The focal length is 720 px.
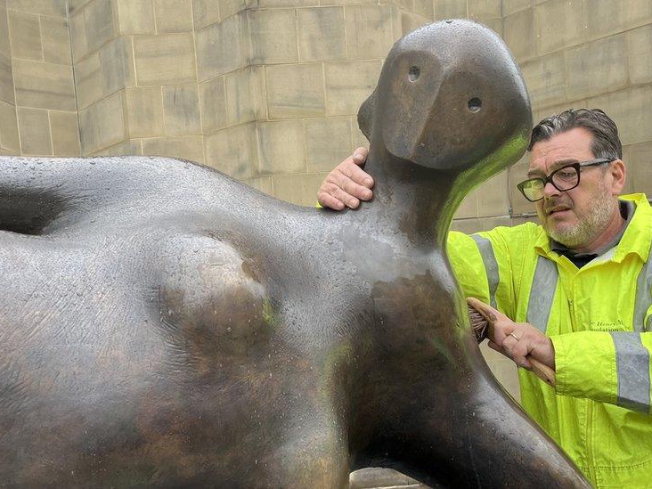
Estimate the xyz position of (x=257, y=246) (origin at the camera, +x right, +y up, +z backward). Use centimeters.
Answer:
(-11, 0, -111)

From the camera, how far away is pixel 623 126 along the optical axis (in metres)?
3.86

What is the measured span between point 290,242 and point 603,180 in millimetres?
1060

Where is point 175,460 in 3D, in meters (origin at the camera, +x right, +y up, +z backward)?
(-0.20, -0.29, -0.97)

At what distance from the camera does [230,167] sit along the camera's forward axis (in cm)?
395

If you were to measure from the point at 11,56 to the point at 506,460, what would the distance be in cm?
412

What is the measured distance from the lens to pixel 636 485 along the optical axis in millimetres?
1734

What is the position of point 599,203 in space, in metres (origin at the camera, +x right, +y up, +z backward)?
(0.71, 0.11, -1.85)

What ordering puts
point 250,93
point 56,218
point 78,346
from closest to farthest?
point 78,346, point 56,218, point 250,93

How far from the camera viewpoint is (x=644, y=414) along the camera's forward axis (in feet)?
5.58

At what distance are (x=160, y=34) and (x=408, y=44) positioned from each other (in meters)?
3.19

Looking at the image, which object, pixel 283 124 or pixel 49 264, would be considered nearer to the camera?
pixel 49 264

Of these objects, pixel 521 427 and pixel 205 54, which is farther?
pixel 205 54

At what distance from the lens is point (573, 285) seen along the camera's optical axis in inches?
73.3

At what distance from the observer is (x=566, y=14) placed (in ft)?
13.4

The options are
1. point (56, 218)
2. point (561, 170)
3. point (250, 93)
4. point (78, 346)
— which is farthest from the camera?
point (250, 93)

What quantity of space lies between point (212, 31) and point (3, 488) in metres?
3.41

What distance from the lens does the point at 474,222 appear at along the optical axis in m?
4.30

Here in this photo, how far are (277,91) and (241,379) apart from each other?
294 centimetres

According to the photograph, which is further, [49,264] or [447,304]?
[447,304]

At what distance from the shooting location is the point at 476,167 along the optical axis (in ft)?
4.08

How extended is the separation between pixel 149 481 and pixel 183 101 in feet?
11.1

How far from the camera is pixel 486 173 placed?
129 centimetres
